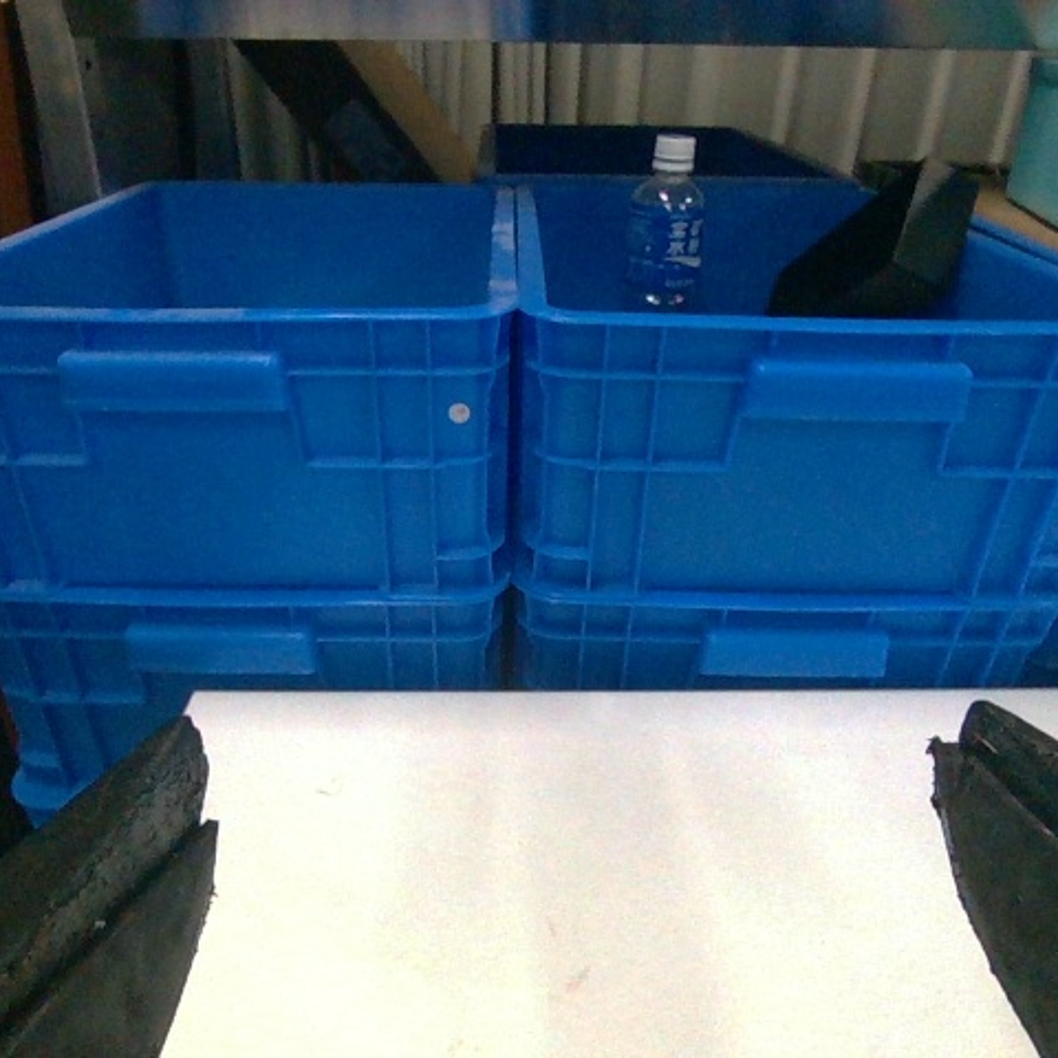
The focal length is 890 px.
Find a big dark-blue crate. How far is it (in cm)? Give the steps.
Position in the image: (583, 640)
Opposite edges: (519, 635), (1032, 648)
Apparent size = sqrt((1032 - 519)^2 + (648 - 635)^2) = 513 px
Actual size: about 29.6 cm
Depth = focal length * actual size / apparent size = 890 * 29.6 / 513 = 51.4 cm
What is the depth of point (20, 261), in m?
0.528
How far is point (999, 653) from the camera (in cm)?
51.1
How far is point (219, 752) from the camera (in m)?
0.453
